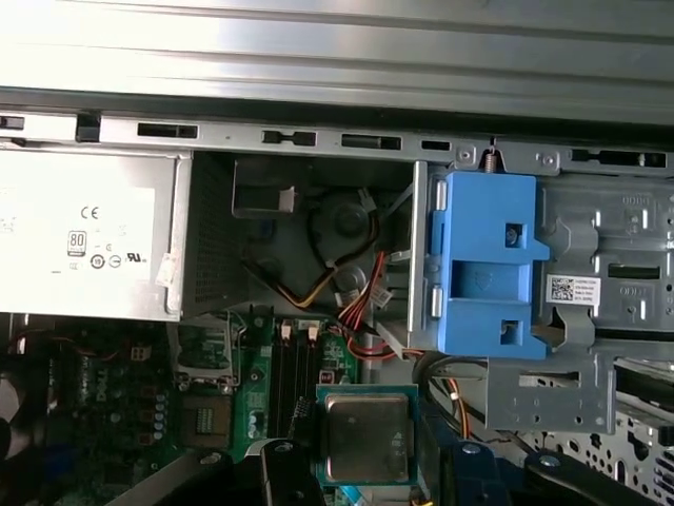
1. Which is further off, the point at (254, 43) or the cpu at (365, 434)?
The point at (254, 43).
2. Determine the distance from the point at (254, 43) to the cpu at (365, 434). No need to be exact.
34 centimeters.
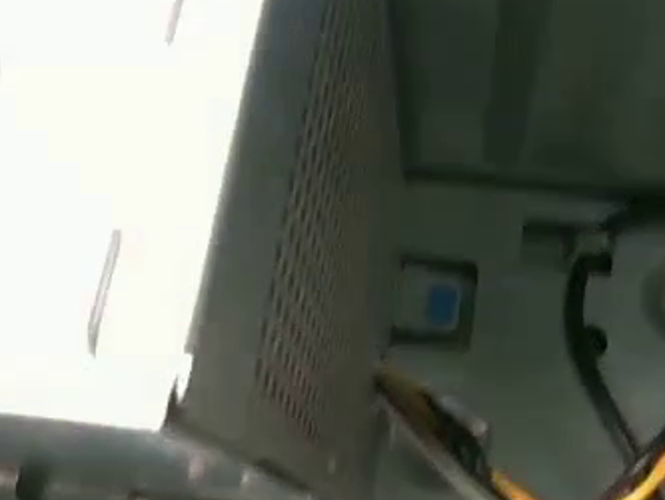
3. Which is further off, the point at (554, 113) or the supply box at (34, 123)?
The point at (554, 113).
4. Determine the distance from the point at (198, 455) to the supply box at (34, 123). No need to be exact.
3 centimeters.
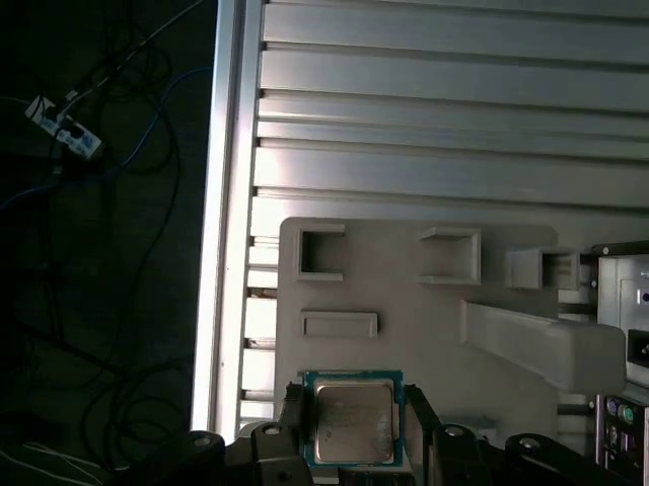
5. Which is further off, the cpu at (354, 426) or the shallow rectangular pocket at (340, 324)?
The shallow rectangular pocket.
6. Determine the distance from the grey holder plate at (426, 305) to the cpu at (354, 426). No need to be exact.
17 centimeters.
